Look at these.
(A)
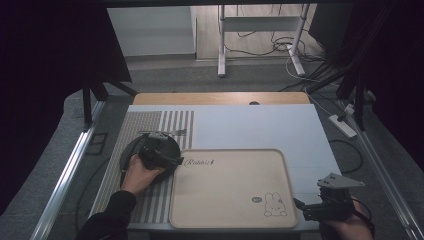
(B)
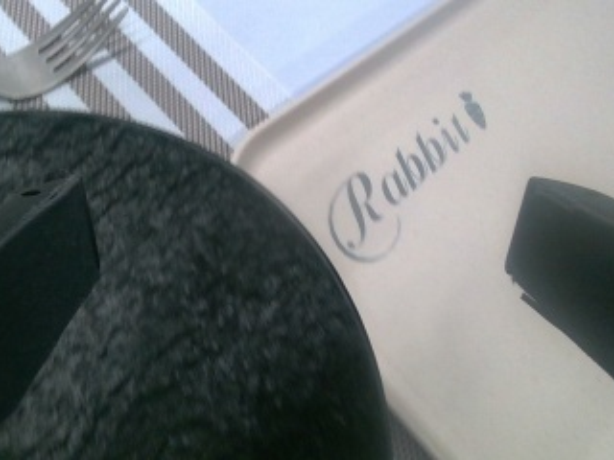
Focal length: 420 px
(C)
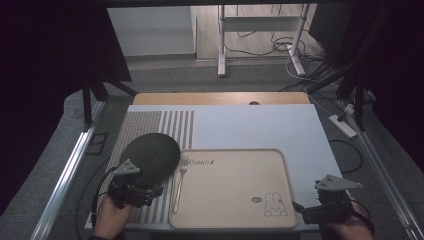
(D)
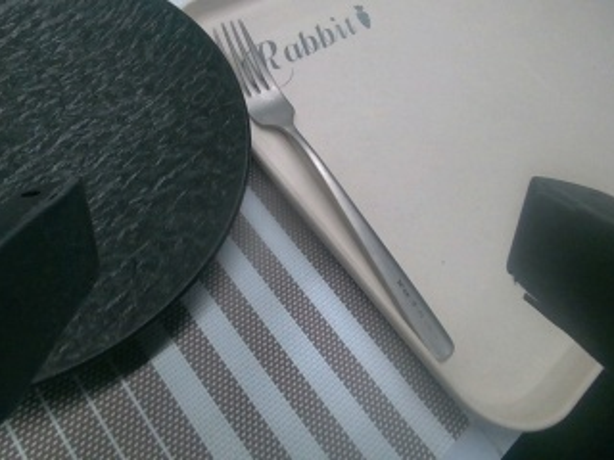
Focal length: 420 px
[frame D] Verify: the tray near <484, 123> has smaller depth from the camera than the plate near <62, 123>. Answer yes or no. No.
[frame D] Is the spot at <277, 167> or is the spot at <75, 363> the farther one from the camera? The spot at <277, 167>.
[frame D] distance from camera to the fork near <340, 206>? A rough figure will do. 8 inches.
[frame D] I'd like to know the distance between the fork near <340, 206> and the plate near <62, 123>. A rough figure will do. 5 inches.
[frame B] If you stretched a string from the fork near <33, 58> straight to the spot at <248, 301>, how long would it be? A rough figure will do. 5 inches.
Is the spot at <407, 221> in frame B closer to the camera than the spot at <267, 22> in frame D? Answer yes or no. Yes.
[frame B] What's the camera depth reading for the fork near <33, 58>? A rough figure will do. 6 inches.
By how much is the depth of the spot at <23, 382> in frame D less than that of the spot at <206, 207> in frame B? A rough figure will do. 3 inches.
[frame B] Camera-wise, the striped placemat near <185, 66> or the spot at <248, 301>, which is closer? The spot at <248, 301>.
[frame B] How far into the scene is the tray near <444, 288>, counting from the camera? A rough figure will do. 6 inches.
